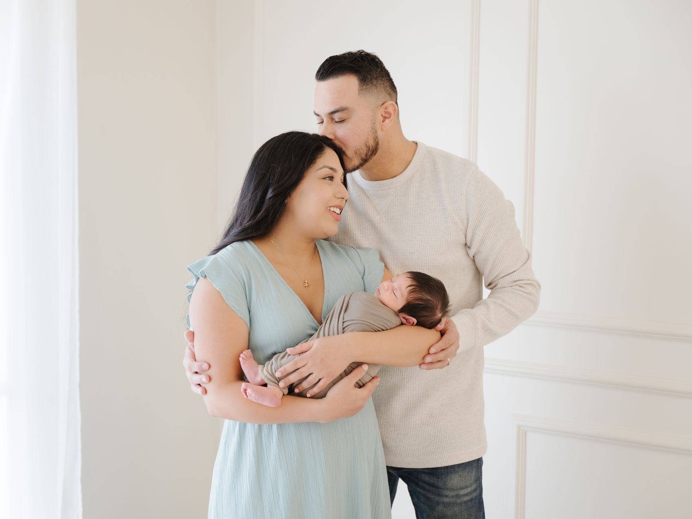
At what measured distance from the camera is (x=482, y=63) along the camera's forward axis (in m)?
2.20

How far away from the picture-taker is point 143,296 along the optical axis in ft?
7.37

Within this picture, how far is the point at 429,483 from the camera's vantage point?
5.33 feet

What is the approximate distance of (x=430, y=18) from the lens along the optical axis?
2.27m

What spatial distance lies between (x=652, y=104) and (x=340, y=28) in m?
1.18

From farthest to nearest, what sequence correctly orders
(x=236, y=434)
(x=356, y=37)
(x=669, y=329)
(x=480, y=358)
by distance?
(x=356, y=37) → (x=669, y=329) → (x=480, y=358) → (x=236, y=434)

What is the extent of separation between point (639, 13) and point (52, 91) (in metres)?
1.83

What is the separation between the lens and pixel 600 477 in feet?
7.08

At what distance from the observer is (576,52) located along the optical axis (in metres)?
2.06

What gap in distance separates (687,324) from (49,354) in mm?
1988

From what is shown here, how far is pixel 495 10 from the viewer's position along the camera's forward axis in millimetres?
2163

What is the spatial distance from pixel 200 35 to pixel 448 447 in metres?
1.92

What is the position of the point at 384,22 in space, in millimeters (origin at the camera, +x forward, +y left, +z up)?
(2343, -147, 919)

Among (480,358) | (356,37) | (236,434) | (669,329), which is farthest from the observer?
(356,37)

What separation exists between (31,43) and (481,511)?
1.78 metres

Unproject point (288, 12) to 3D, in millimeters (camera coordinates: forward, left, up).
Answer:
(2516, 243, 1032)

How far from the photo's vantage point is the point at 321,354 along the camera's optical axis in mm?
1269

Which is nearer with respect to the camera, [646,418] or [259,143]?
[646,418]

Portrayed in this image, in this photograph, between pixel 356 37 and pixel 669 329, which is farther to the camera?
pixel 356 37

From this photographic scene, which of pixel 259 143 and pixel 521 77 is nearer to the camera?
pixel 521 77

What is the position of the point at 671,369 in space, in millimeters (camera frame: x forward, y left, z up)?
(2052, -1088, -368)

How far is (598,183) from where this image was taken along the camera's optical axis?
6.81 feet

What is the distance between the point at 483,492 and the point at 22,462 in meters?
1.63
